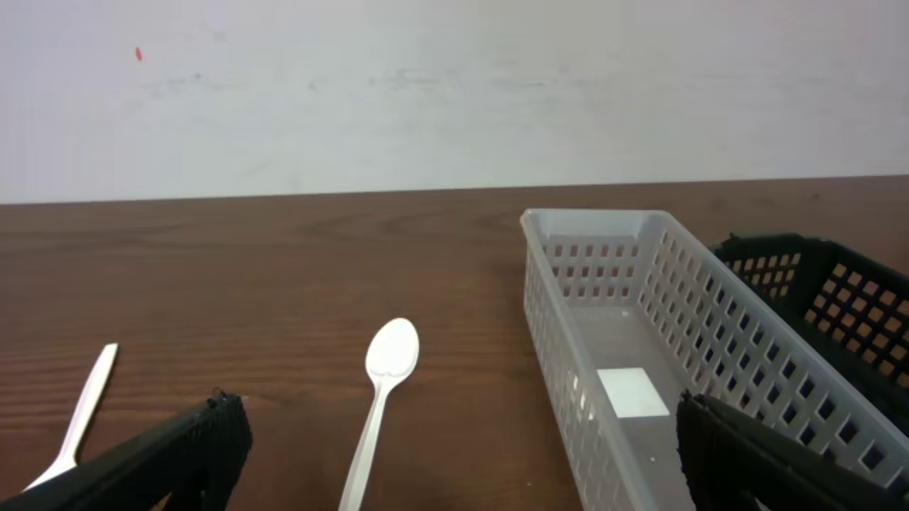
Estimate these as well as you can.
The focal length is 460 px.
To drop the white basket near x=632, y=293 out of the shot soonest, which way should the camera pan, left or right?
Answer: left
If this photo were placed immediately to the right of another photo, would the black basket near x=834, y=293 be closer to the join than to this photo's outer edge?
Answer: no
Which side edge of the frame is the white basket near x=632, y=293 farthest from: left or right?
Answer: left
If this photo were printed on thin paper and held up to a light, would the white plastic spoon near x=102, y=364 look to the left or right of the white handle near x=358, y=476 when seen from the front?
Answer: left
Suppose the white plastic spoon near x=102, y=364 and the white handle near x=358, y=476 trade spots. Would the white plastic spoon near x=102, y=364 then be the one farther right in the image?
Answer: yes
